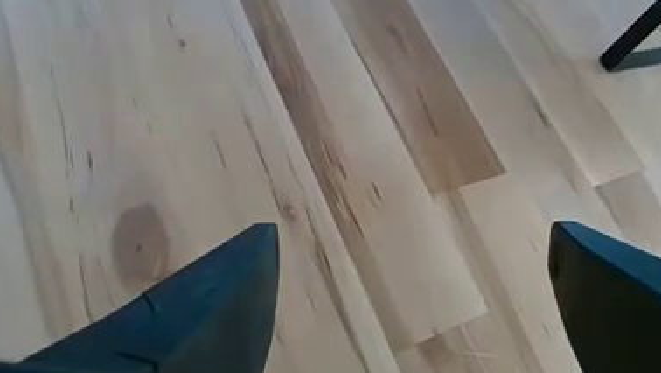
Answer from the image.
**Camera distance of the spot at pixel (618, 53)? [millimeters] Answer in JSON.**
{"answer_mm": 302}

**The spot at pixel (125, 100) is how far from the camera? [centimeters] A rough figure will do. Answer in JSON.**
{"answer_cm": 21}

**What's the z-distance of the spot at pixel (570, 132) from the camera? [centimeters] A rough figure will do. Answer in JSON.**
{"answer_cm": 27}

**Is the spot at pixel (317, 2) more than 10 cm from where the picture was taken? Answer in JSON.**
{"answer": true}

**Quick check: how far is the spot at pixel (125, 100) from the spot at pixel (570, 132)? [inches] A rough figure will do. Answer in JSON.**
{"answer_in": 8}

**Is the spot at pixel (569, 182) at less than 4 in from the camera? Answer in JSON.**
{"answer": false}

